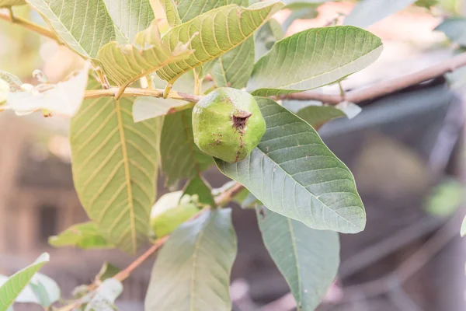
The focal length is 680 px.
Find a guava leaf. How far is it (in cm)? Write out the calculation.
Location: (115, 168)
Endpoints: (95, 81), (129, 250)
Apparent size = √((129 − 95)² + (250 − 81)²) = 172 px
True size ≈ 12.4 cm
Distance = focal length × true size ÷ apparent size = 680 × 12.4 ÷ 172 = 49.0 cm
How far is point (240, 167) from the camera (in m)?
0.367
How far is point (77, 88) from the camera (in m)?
0.291
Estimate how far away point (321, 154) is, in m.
0.371
